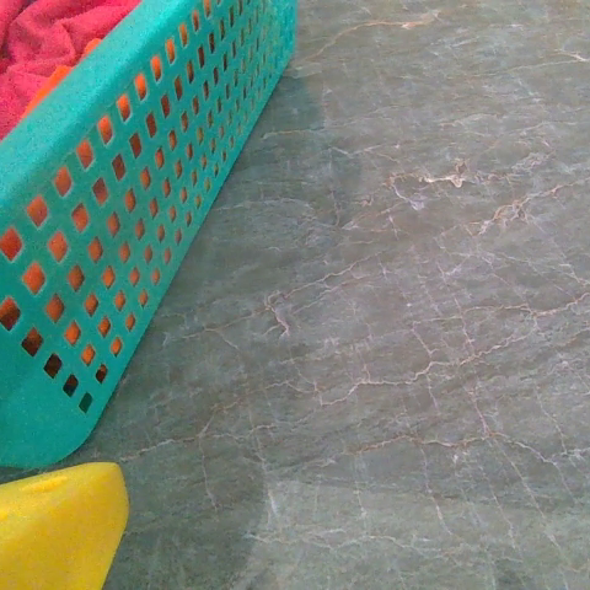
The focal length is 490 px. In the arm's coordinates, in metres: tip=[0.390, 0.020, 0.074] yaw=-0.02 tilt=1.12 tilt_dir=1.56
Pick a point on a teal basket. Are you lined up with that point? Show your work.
Teal basket: at (54, 306)
Going straight down, the gripper lands at: (372, 543)
Error right in the image ≈ -0.078 m
Error up in the image ≈ 0.043 m
Image right, in the arm's axes = (cos(yaw), sin(yaw)) = (cos(-0.02), sin(-0.02)) = (1.000, -0.020)
Image up, in the arm's axes = (-sin(yaw), cos(yaw)) = (0.020, 1.000)
Move = error right × image right + error up × image up = -0.078 × (1.000, -0.020) + 0.043 × (0.020, 1.000) = (-0.077, 0.045) m
Target = tip + move = (0.390, 0.020) + (-0.077, 0.045) = (0.313, 0.065) m
Length of the move = √((-0.077)² + 0.045²) = 0.089 m
Lined up (within 0.02 m)? 0.089 ≥ 0.02, so no
